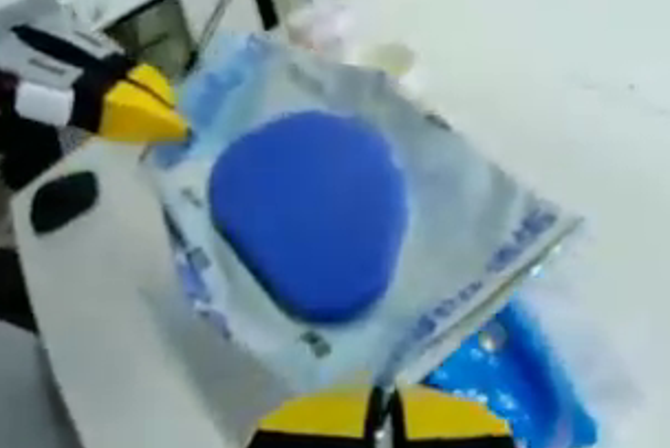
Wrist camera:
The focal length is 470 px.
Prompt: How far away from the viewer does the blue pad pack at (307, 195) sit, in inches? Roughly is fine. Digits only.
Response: 8

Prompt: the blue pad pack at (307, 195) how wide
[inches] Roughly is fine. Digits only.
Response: 3

